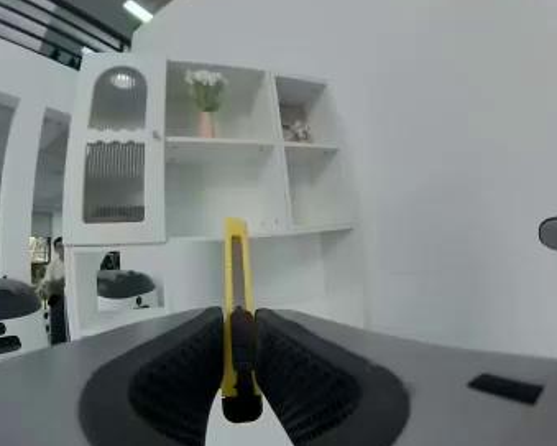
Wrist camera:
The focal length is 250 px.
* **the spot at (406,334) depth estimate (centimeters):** 105
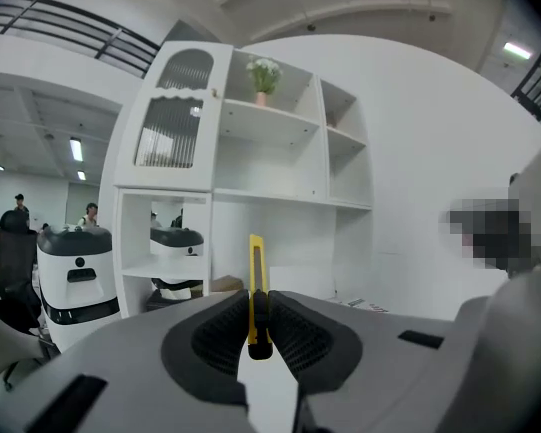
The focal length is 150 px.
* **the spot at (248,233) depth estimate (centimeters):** 124
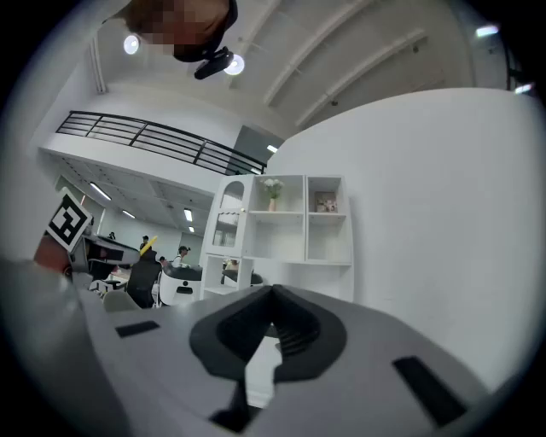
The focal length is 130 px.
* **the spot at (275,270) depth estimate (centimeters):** 166
